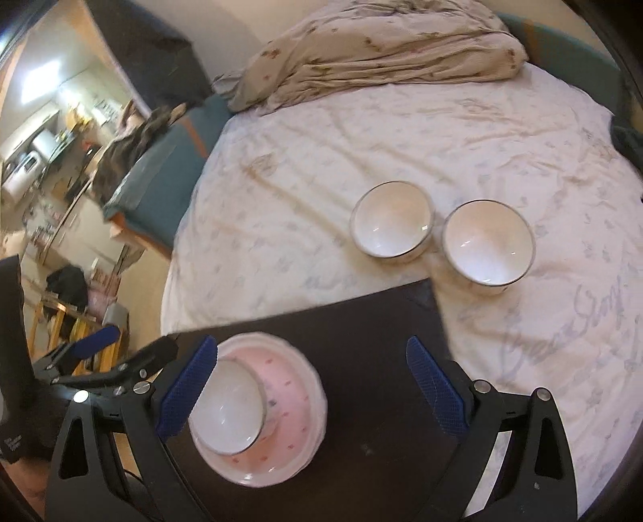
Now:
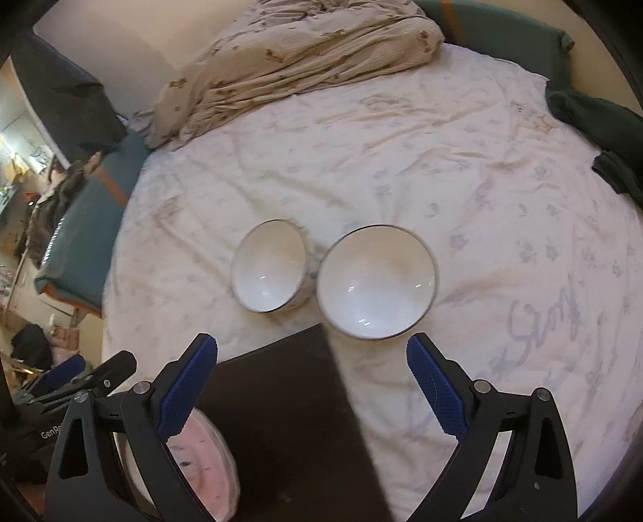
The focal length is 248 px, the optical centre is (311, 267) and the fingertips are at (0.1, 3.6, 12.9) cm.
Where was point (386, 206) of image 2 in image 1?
[487, 192]
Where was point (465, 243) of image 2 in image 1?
[546, 233]
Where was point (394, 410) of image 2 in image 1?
[490, 358]
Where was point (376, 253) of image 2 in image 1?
[487, 223]
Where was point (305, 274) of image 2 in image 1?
[429, 230]
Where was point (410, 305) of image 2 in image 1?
[506, 270]
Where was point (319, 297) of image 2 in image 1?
[446, 248]
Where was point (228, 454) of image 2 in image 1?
[321, 396]
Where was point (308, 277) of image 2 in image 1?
[430, 233]
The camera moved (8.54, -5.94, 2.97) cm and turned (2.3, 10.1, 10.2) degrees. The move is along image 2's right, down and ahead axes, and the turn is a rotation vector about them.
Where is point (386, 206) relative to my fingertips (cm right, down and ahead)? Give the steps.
In image 1: (487, 192)
Lens distortion: too large to triangulate
Depth ≈ 29.3 cm
Right of the camera ≈ 9.3 cm
Down from the camera ≈ -7.6 cm
Offset = (right, down, depth) − fingertips = (9.3, -7.6, 29.3) − (0.1, 3.6, 12.9) = (9.2, -11.2, 16.4) cm
Between the fingers? no
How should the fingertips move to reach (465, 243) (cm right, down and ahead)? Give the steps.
In image 1: (546, 233)
Lens distortion: too large to triangulate
Depth ≈ 23.4 cm
Right of the camera ≈ 17.0 cm
Down from the camera ≈ -2.6 cm
Offset = (right, down, depth) − fingertips = (17.0, -2.6, 23.4) − (0.1, 3.6, 12.9) = (16.9, -6.2, 10.5) cm
Between the fingers? no
